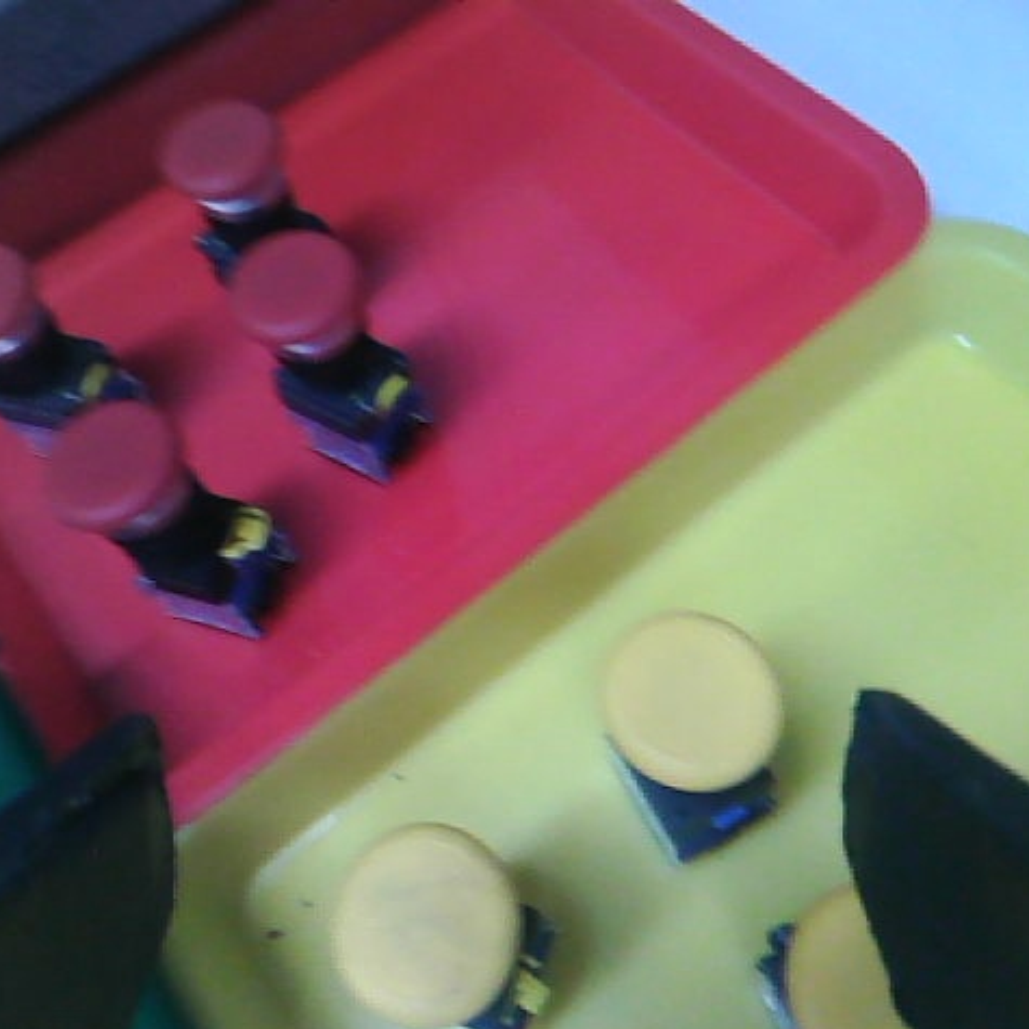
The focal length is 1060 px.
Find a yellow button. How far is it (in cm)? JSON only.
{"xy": [692, 694], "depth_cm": 22.3}
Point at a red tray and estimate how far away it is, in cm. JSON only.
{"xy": [601, 215], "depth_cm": 38.9}
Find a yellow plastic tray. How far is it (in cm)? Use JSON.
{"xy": [939, 510], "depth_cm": 31.6}
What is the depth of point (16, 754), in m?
0.251
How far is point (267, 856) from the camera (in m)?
0.292
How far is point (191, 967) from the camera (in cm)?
24.7
